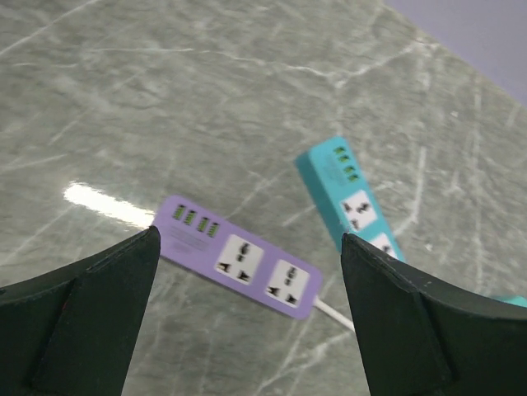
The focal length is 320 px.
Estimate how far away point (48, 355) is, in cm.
7.3
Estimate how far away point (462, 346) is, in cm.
5.9
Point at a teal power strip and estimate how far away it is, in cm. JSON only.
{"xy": [330, 171], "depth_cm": 32.0}
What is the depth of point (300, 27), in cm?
37.1
